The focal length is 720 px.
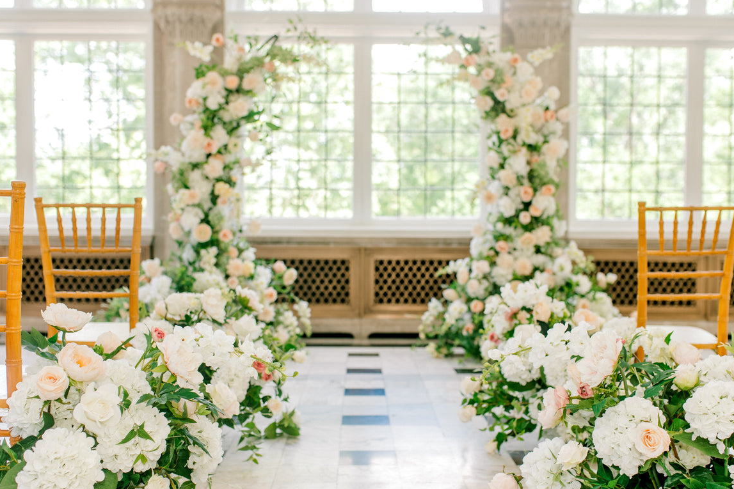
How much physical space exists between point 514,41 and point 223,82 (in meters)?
2.37

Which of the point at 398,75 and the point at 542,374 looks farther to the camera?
the point at 398,75

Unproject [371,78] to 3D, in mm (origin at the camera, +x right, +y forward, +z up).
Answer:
(36, 5611, 1287)

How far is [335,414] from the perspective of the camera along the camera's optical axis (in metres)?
3.36

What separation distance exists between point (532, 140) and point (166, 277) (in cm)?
228

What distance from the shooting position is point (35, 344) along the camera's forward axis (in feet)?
5.71

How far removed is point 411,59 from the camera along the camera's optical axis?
564 centimetres

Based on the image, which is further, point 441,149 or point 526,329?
point 441,149

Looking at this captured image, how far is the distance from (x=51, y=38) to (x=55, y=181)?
3.58 feet

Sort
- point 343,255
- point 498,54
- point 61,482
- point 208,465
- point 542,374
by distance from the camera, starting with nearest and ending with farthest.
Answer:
point 61,482 → point 208,465 → point 542,374 → point 498,54 → point 343,255

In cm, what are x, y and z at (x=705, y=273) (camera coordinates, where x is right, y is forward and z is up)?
(148, 313, -13)

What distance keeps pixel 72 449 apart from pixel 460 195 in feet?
14.6

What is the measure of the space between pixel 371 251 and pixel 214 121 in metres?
1.72

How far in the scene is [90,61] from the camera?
562 cm

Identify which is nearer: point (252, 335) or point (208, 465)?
point (208, 465)

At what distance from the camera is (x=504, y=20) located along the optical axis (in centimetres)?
539

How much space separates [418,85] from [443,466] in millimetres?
3650

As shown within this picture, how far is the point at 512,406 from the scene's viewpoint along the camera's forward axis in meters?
2.63

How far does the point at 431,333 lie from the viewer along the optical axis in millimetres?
5040

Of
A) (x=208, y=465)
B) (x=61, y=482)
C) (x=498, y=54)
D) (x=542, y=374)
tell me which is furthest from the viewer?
(x=498, y=54)

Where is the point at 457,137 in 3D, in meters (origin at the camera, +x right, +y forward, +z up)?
(0.71, 5.68, 0.84)

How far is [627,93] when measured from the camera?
5.70 metres

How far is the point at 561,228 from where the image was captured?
4477 millimetres
